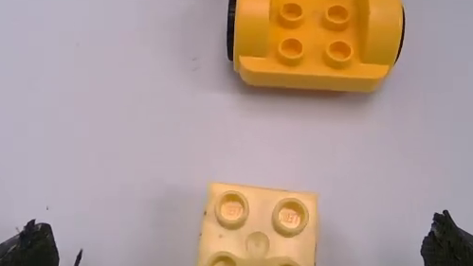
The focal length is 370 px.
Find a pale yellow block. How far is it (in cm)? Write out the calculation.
Position in the image: (254, 259)
Edge pixels: (198, 258), (315, 260)
Size in pixels = sqrt((315 - 198)^2 + (260 - 258)^2) = 117 px
Physical size: about 3.1 cm
Distance = focal length * physical size / size in pixels = 370 * 3.1 / 117 = 9.8 cm
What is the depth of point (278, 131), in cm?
13.8
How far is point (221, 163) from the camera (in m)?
0.132
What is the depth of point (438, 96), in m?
0.143
